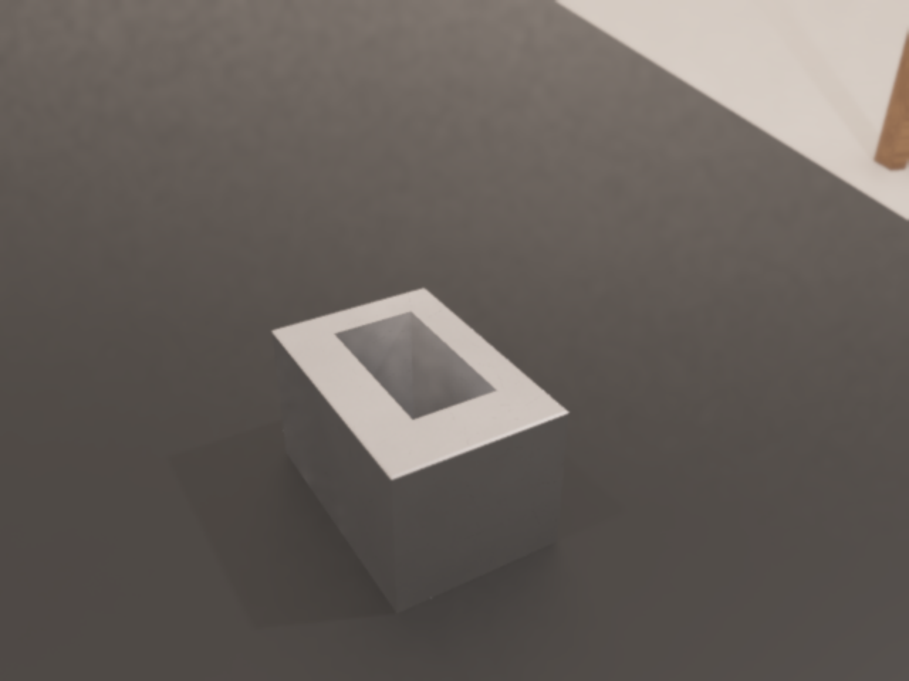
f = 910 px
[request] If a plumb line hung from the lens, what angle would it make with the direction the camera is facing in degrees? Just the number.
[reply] 58
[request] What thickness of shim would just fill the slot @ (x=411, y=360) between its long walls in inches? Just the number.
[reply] 1.0
